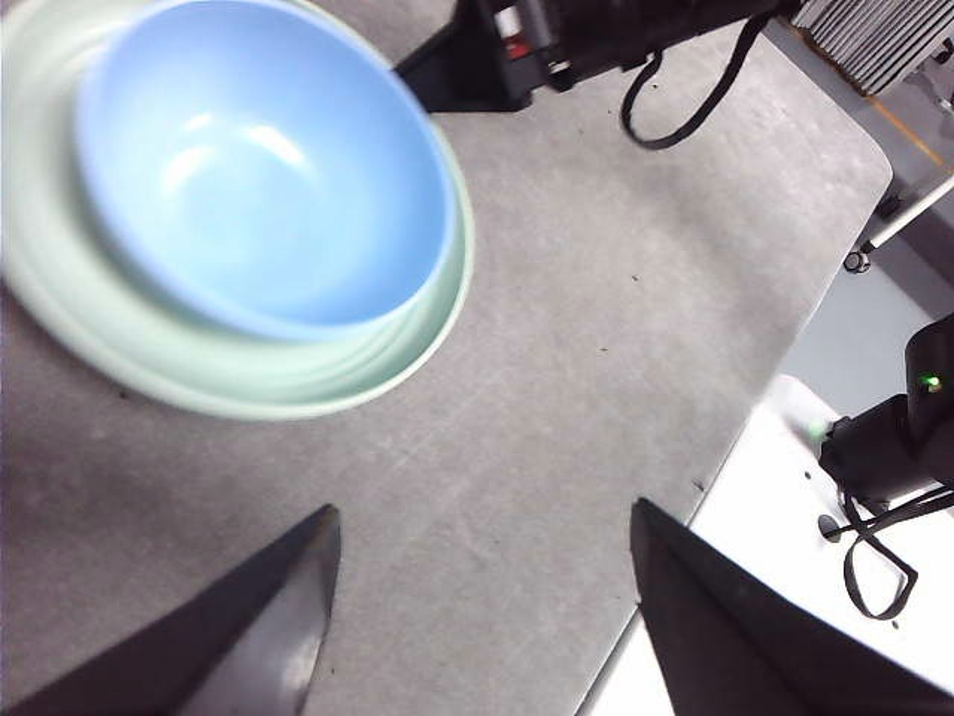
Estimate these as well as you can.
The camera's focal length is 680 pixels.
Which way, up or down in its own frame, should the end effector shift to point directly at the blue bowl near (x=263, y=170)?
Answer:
To aim directly at the blue bowl near (x=263, y=170), the end effector must shift, in its own frame, up.
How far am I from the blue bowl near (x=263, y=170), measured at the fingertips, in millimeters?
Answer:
About 263 millimeters.
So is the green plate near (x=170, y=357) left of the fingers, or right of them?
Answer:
Left!
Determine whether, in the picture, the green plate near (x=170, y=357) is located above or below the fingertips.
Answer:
The green plate near (x=170, y=357) appears above the fingertips in the picture.
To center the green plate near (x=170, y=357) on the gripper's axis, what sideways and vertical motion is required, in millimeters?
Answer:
The gripper should go 133 millimeters left and 27 millimeters down.
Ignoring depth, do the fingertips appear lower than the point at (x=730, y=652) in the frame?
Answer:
No.
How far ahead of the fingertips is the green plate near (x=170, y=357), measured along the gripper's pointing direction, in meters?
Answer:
Estimated 0.160 meters.
